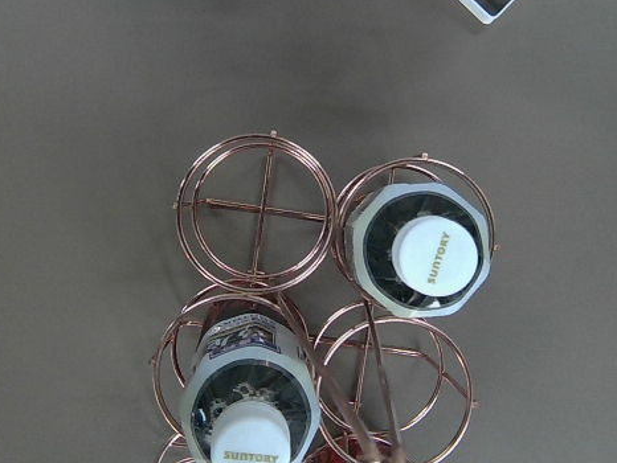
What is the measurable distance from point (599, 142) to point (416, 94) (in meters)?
0.141

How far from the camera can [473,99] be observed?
1.477 feet

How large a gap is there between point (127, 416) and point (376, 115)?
0.282m

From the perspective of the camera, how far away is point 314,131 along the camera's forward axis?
1.462ft

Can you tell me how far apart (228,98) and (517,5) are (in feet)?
0.732

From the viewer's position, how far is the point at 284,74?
0.442m

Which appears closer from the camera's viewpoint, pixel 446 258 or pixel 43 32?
pixel 446 258

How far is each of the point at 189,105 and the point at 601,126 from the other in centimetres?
30.4

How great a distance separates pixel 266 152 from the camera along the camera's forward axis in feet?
1.461

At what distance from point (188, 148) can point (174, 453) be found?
0.720ft

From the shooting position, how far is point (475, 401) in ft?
1.455

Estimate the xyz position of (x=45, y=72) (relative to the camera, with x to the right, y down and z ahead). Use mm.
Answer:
(-188, -114, 433)

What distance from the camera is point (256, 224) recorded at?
17.57 inches

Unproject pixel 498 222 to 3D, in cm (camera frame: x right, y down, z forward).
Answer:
(14.0, -0.6, 45.5)

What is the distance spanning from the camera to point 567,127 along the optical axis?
1.492 ft

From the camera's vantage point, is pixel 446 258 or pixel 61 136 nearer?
pixel 446 258

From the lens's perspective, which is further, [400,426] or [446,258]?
[400,426]

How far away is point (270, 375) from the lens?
30.8 centimetres

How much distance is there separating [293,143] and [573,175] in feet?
0.686

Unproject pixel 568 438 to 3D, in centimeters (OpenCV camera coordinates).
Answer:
(19.2, 15.3, 46.4)

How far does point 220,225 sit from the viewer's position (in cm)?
44.5
